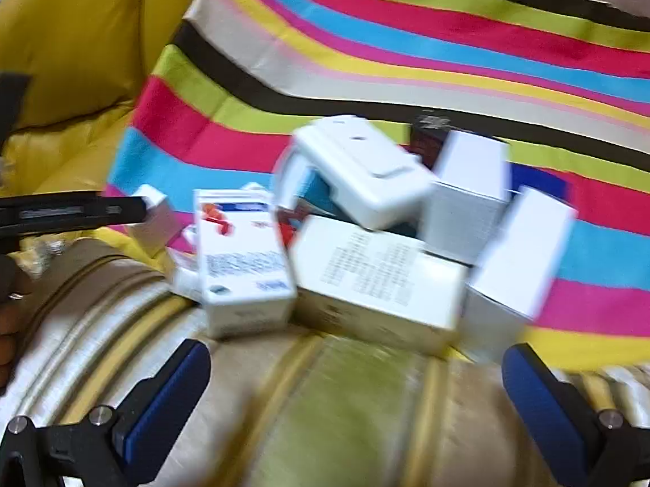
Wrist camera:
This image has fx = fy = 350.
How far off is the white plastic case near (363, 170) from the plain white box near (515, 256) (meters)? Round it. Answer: Approximately 0.10 meters.
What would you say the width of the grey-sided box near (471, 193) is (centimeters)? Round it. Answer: My estimate is 4 centimeters.
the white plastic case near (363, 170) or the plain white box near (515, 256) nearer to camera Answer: I'd say the plain white box.
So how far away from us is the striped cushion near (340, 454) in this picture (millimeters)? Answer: 112 millimeters, roughly.
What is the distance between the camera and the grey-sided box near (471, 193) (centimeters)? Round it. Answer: Around 16 centimeters.
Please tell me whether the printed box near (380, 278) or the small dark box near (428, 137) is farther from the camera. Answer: The small dark box is the more distant one.
